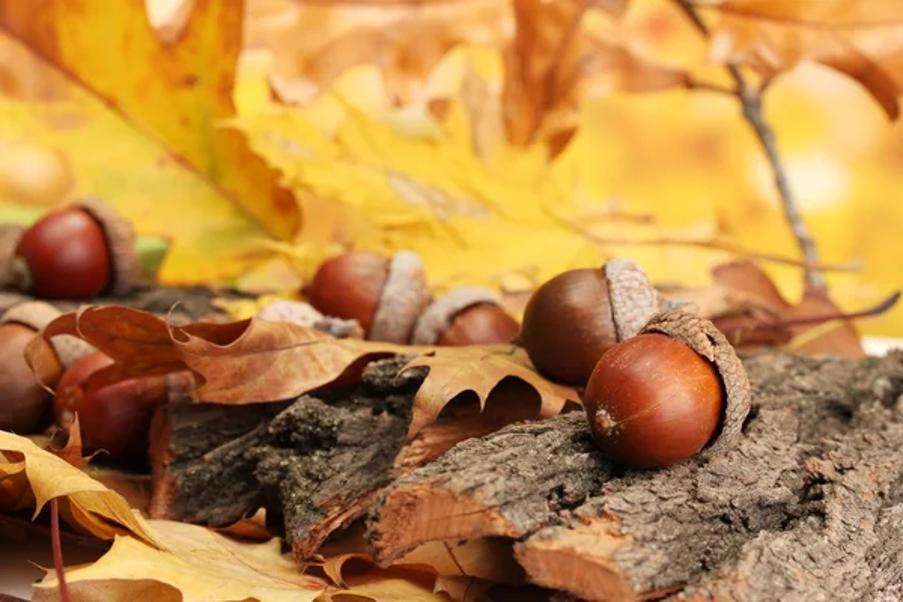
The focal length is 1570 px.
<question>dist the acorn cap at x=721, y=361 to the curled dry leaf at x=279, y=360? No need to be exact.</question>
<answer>Around 7 cm, point to point.</answer>
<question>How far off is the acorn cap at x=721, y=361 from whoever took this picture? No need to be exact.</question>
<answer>About 21 cm from the camera.</answer>
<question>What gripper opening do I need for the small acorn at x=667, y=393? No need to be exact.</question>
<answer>Just about 2 cm.</answer>
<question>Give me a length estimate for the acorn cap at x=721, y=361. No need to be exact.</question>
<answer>Roughly 2 cm.</answer>
